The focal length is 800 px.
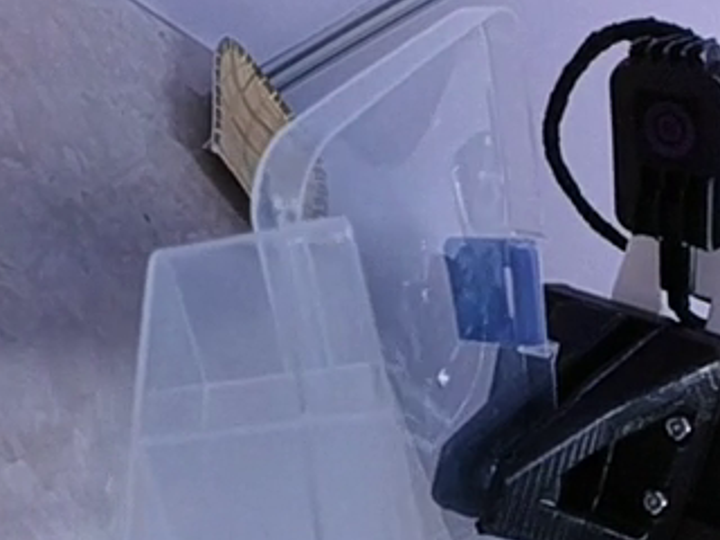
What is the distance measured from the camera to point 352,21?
2.853 feet

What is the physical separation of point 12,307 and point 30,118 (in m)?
0.130

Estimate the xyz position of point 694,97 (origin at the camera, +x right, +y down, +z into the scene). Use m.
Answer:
(0.084, -0.043, 0.184)

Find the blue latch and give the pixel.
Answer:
[491, 289]

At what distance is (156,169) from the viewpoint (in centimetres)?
51.2

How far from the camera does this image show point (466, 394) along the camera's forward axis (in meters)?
0.156

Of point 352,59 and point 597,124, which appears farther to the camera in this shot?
point 352,59

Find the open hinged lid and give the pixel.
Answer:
(401,158)

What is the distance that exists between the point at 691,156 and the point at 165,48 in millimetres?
535

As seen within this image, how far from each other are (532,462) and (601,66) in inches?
28.42

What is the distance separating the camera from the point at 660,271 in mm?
220

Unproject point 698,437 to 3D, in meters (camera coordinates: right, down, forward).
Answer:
(0.085, 0.040, 0.183)

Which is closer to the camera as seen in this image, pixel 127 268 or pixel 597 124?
pixel 127 268

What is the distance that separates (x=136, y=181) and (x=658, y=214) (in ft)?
1.154

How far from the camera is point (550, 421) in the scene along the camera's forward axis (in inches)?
6.67

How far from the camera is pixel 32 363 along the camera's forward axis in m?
0.310

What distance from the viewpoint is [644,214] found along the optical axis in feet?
0.674

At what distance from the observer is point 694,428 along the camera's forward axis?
183mm

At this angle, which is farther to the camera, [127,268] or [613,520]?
[127,268]
